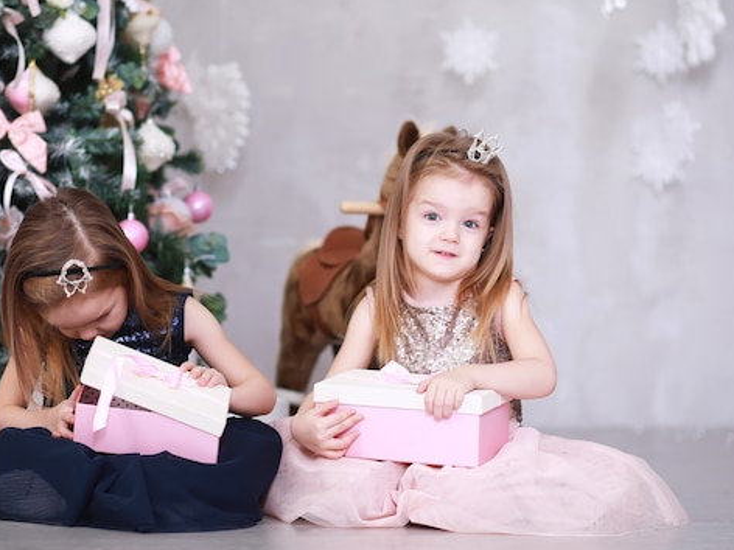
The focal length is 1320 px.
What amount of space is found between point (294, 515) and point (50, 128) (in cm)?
139

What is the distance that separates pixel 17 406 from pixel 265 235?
2106 mm

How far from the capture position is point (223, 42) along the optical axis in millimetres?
4553

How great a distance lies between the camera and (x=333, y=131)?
15.2 ft

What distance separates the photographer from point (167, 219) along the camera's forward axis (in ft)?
11.3

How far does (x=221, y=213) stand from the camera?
460cm

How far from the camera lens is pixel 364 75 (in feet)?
15.1

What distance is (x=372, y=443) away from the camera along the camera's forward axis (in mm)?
2439

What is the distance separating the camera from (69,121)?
131 inches

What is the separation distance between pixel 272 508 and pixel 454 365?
0.48 meters

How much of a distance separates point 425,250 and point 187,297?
49cm

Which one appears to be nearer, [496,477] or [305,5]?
[496,477]

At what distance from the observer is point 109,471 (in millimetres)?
2244

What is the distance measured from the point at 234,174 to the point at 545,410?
1.38 meters

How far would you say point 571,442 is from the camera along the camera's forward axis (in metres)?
2.58

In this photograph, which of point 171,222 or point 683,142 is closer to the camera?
point 171,222

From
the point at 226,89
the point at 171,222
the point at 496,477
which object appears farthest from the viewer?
the point at 226,89

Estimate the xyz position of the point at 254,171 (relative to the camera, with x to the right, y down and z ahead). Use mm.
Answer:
(-393, -361, 4605)

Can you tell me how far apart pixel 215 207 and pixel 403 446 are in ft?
7.57

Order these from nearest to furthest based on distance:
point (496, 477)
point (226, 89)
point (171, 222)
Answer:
point (496, 477), point (171, 222), point (226, 89)

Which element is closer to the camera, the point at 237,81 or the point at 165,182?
the point at 165,182

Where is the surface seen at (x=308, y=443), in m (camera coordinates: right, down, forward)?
(-0.11, 0.31, 2.45)

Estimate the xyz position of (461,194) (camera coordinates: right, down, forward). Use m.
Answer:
(0.19, -0.16, 2.63)
